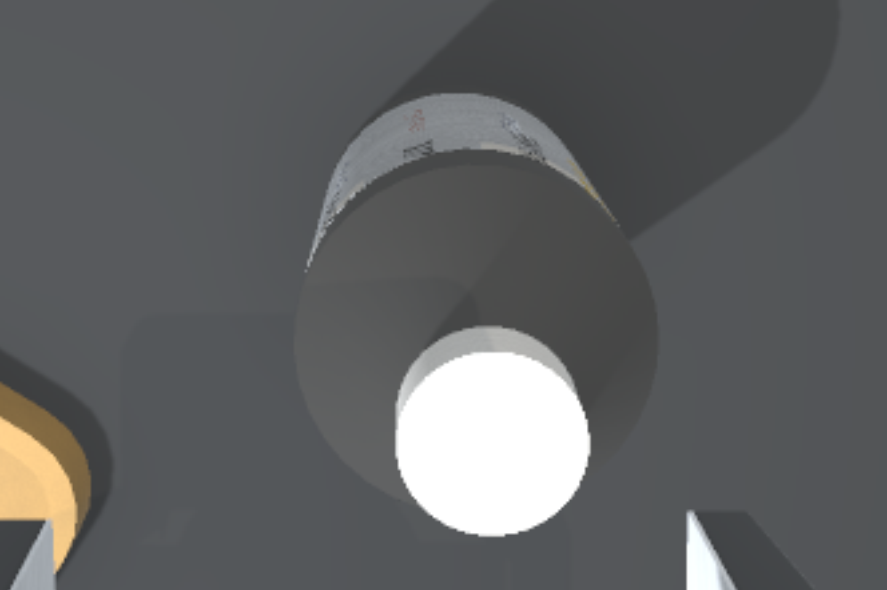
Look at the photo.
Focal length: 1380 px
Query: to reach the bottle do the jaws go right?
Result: yes
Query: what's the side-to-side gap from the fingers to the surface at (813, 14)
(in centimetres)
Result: 11.8 centimeters to the right
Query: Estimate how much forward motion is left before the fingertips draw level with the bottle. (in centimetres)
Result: approx. 8.2 centimeters
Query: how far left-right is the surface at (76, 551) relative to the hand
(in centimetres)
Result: 8.3 centimeters to the left
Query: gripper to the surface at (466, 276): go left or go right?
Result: right
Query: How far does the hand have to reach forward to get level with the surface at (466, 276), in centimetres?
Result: approx. 8.9 centimeters
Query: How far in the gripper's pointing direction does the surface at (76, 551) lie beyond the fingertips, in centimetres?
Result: approx. 22.9 centimeters
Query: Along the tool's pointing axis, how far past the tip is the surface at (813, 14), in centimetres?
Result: approx. 22.2 centimeters
